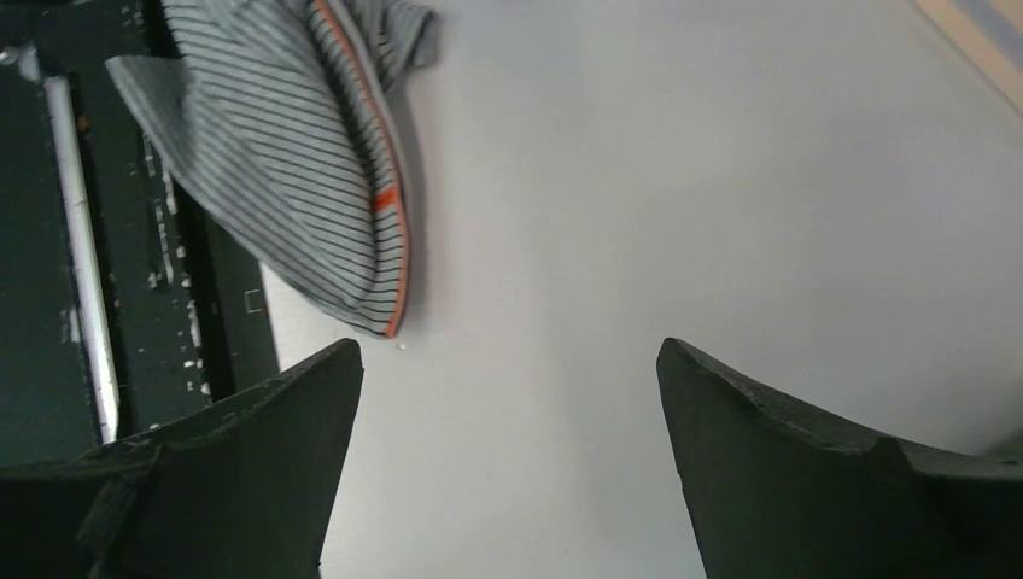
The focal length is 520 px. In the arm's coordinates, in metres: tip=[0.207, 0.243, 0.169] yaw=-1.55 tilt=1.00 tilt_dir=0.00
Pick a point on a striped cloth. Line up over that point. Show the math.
Striped cloth: at (261, 111)
Going straight down, the gripper lands at: (501, 348)
Offset right in the picture ≈ -0.132 m
Offset up in the picture ≈ 0.129 m
Picture right, in the arm's axes = (cos(yaw), sin(yaw)) = (cos(-1.55), sin(-1.55)) = (0.021, -1.000)
Picture up, in the arm's axes = (-sin(yaw), cos(yaw)) = (1.000, 0.021)
Move = offset right × picture right + offset up × picture up = -0.132 × (0.021, -1.000) + 0.129 × (1.000, 0.021) = (0.126, 0.135) m
New position = tip + move = (0.207, 0.243) + (0.126, 0.135) = (0.333, 0.378) m
Distance to move = √(0.126² + 0.135²) = 0.185 m
Lined up already (within 0.02 m)? 0.185 ≥ 0.02, so no
